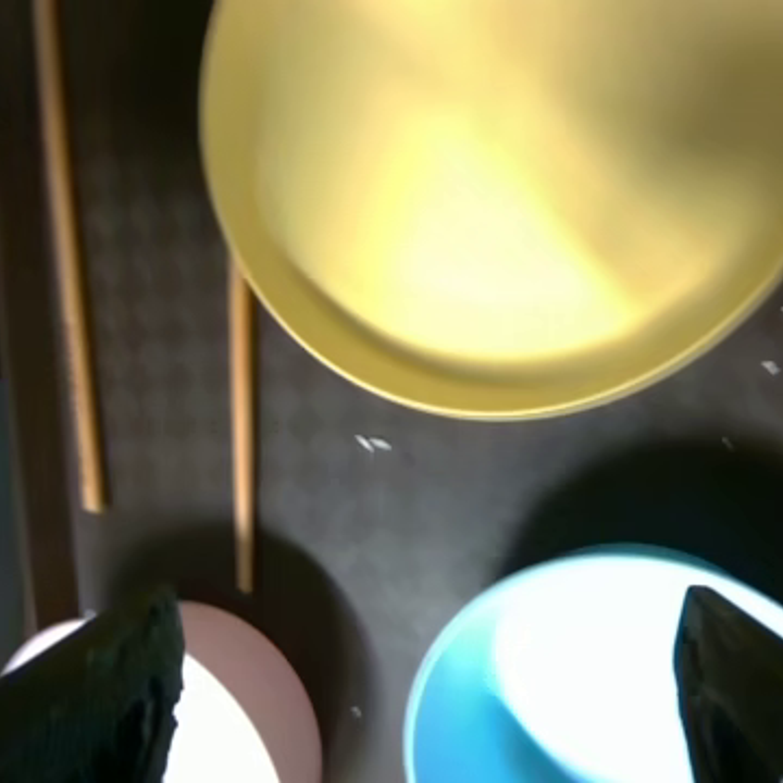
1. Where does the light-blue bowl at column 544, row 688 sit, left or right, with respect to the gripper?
Right, that's it.
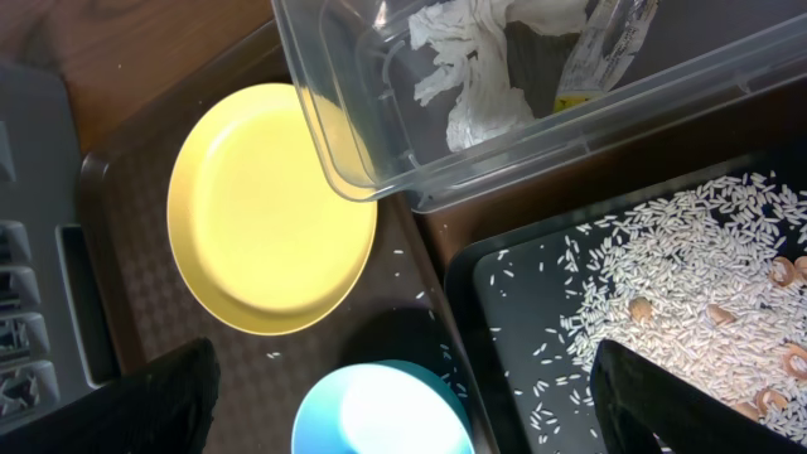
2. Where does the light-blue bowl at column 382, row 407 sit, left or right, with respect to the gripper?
Left, that's it.
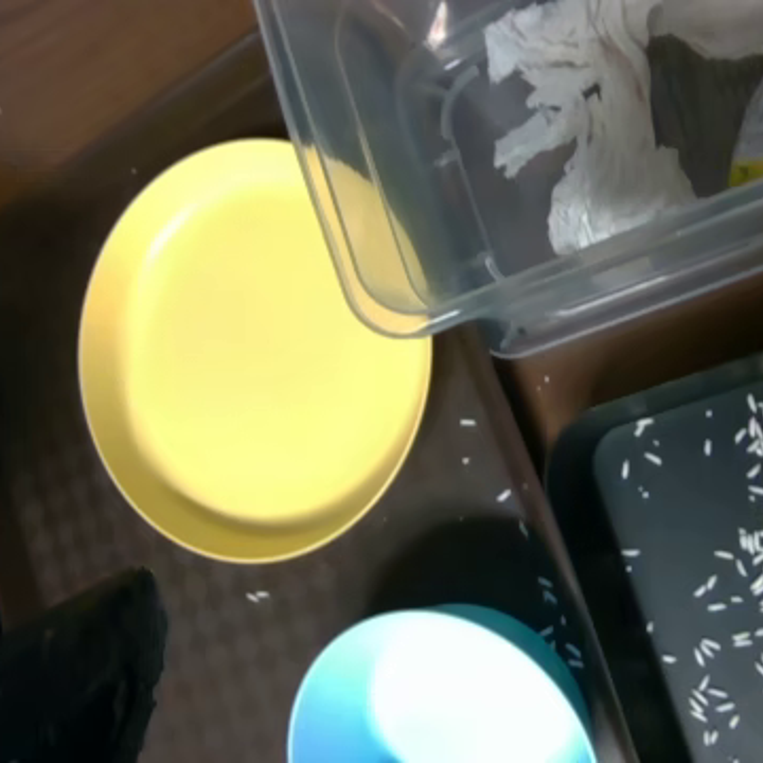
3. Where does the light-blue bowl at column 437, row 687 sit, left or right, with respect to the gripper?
Left, that's it.
